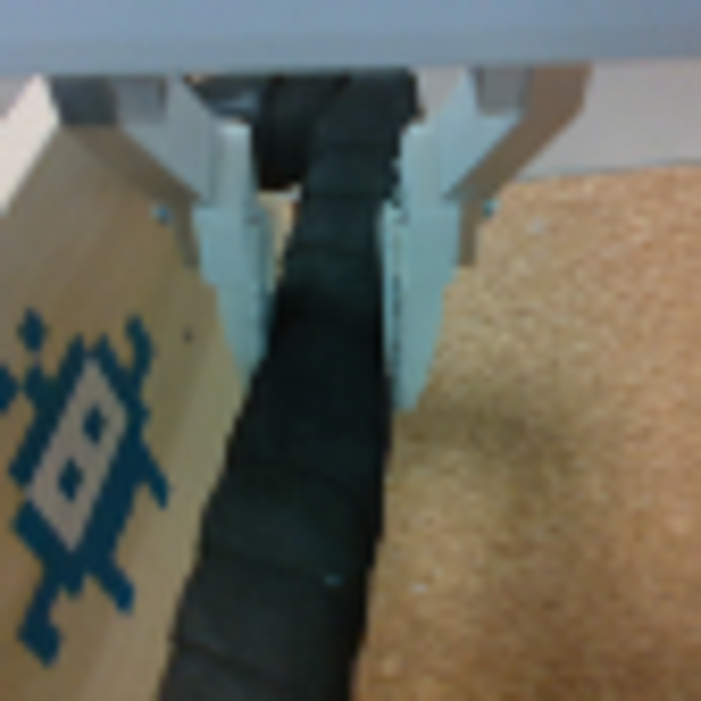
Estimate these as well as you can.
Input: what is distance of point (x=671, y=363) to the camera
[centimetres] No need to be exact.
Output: 35 cm from the camera.
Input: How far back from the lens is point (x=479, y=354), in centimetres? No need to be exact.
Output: It's about 37 cm away.
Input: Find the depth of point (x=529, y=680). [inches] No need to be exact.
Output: Somewhere near 11 in.
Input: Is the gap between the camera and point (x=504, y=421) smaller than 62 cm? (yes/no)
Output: Yes
